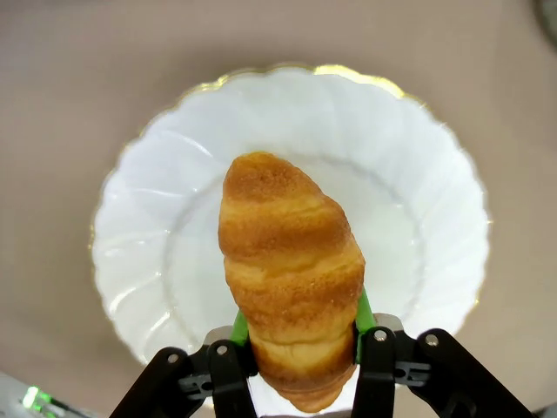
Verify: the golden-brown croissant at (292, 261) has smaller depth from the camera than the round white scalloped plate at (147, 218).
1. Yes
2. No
1. Yes
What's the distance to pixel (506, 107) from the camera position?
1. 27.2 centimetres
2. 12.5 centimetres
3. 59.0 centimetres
2. 12.5 centimetres
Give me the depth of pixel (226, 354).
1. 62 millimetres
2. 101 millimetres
2. 101 millimetres
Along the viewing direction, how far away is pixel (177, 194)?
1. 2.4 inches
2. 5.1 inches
2. 5.1 inches
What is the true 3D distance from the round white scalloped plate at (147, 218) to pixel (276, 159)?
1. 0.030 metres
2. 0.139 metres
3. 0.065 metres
3. 0.065 metres
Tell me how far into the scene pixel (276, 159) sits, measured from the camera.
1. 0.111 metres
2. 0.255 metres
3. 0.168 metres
1. 0.111 metres
